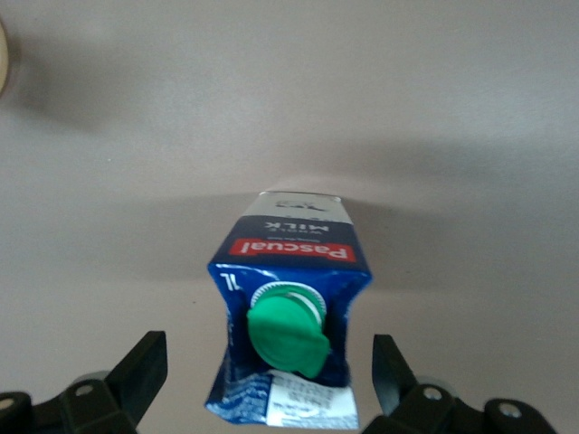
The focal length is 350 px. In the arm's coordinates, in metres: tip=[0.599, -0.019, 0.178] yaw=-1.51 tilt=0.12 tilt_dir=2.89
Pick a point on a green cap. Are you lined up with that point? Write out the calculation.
Green cap: at (286, 316)
Going straight down, the gripper lands at: (270, 353)
Offset right in the image ≈ 0.010 m
Offset up in the image ≈ 0.030 m
Image right, in the arm's axes = (cos(yaw), sin(yaw)) = (cos(-1.51), sin(-1.51)) = (0.061, -0.998)
Image up, in the arm's axes = (-sin(yaw), cos(yaw)) = (0.998, 0.061)
Move = offset right · image right + offset up · image up = 0.010 · (0.061, -0.998) + 0.030 · (0.998, 0.061) = (0.031, -0.008) m
Goal = tip + move = (0.599, -0.019) + (0.031, -0.008) = (0.630, -0.027) m
Distance to move = √(0.031² + (-0.008)²) = 0.032 m
Lined up (within 0.02 m)? 0.032 ≥ 0.02, so no
